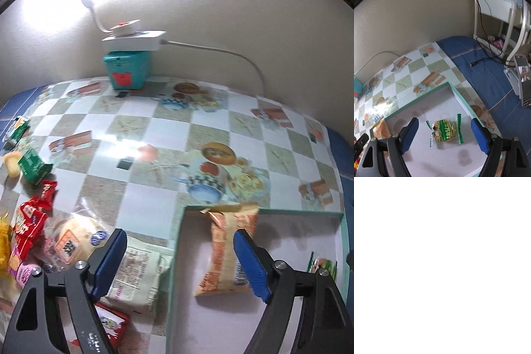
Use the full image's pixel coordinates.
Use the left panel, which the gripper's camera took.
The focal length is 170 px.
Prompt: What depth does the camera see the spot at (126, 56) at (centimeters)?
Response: Around 23.7 centimeters.

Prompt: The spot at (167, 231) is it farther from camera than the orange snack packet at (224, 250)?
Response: Yes.

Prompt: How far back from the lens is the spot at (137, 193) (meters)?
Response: Around 0.207 meters.

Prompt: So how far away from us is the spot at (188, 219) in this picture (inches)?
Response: Around 7.4 inches.

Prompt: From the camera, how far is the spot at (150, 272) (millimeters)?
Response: Around 149 millimeters.

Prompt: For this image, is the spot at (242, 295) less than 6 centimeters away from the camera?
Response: No.

